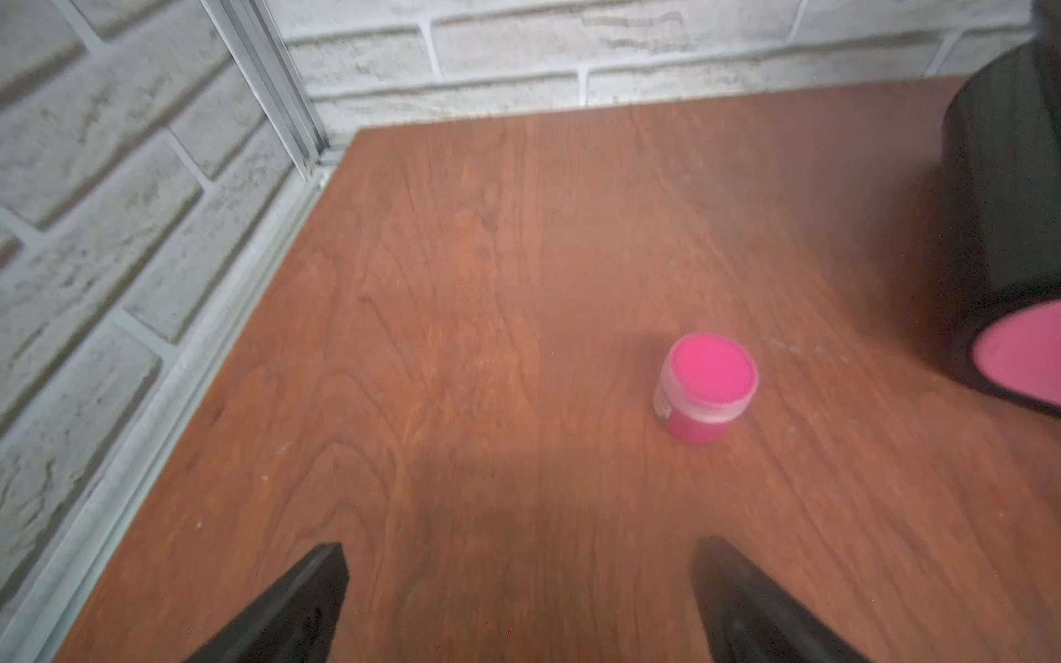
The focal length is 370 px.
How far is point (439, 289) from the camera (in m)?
0.236
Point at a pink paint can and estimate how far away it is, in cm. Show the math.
Position in the image: (709, 376)
Endpoints: (684, 441), (725, 338)
Apparent size = √((725 − 684)² + (441 − 338)²) = 111 px
Physical size ≈ 4.4 cm
Depth = focal length × physical size / apparent size = 370 × 4.4 / 111 = 14.7 cm
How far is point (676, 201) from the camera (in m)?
0.255
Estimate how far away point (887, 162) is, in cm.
25.0
